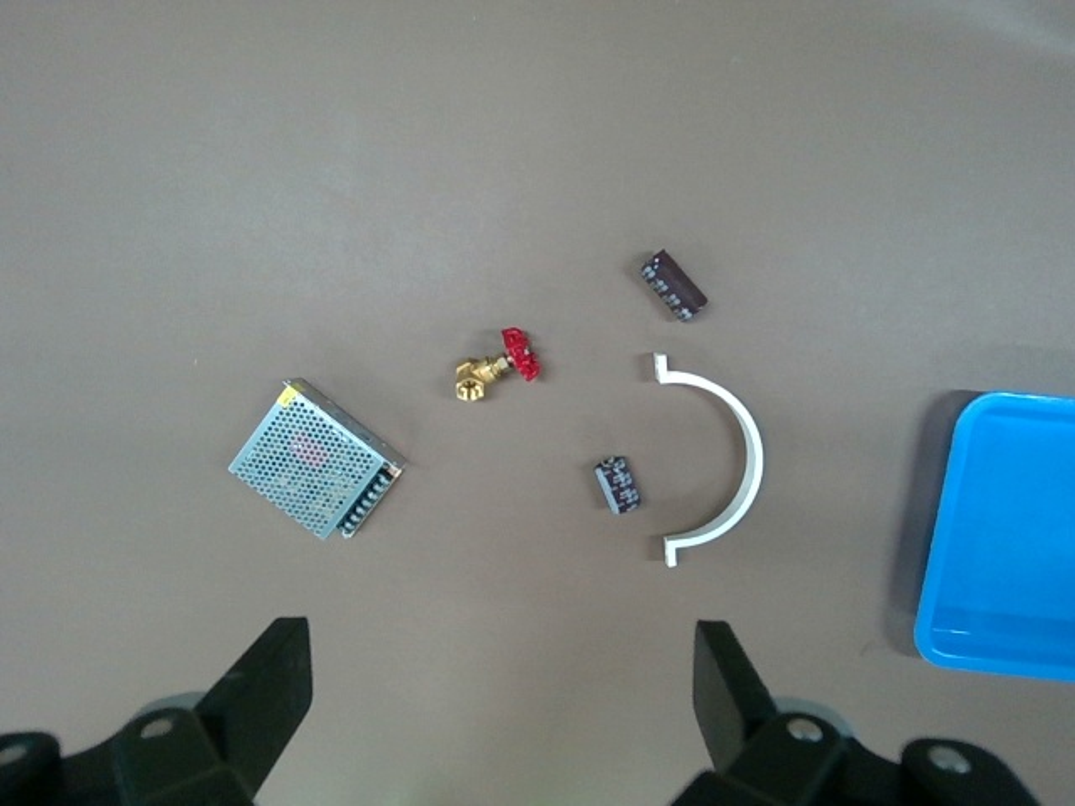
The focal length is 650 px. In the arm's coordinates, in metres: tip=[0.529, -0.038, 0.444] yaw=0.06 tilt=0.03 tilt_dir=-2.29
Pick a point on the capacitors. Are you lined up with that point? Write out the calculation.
Capacitors: at (618, 486)
Spot straight below the gripper: (541, 425)
Error right in the image ~ 0.071 m
Error up in the image ~ -0.053 m
Image right, in the arm's axes = (cos(yaw), sin(yaw)) = (cos(0.06), sin(0.06)) = (0.998, 0.060)
Image up, in the arm's axes = (-sin(yaw), cos(yaw)) = (-0.060, 0.998)
Move = error right * image right + error up * image up = 0.071 * (0.998, 0.060) + (-0.053) * (-0.060, 0.998) = (0.074, -0.049) m
Goal = tip + move = (0.529, -0.038) + (0.074, -0.049) = (0.603, -0.087) m
Length of the move = sqrt(0.074**2 + (-0.049)**2) = 0.089 m
Lined up (within 0.02 m)? 0.089 >= 0.02, so no
